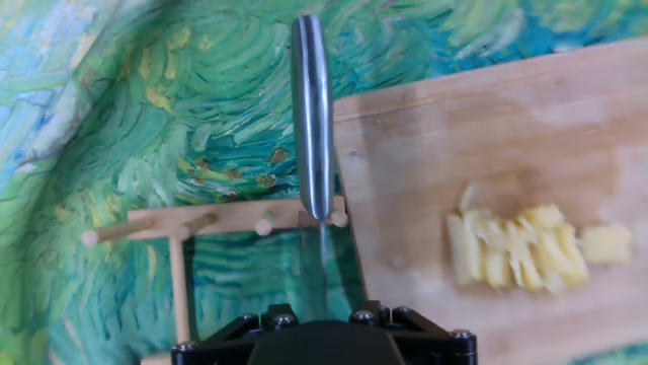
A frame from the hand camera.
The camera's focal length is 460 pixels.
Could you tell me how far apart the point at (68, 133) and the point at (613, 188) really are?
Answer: 39.7 cm.
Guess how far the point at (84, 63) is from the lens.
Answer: 30.0 cm.
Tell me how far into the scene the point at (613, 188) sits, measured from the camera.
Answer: 35.2 cm.
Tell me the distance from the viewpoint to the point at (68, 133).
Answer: 30.7 cm.
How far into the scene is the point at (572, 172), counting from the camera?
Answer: 34.8 cm.
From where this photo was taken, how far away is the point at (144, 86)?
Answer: 33.3 cm.
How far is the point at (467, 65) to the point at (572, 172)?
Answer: 11.4 cm.
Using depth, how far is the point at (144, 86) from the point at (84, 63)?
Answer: 4.3 cm.
